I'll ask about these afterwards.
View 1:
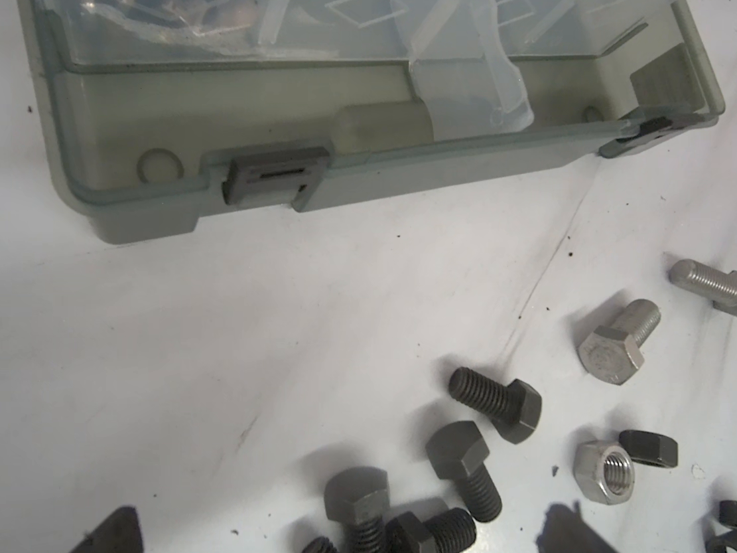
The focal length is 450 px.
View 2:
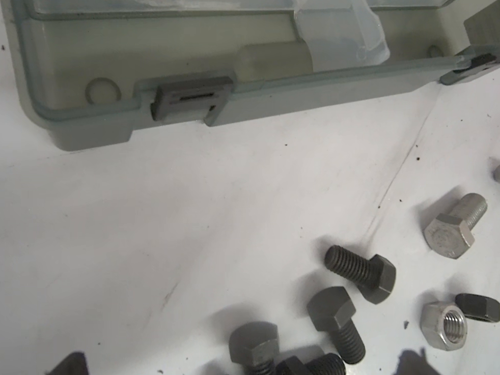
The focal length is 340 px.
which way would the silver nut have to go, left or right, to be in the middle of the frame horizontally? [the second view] Left.
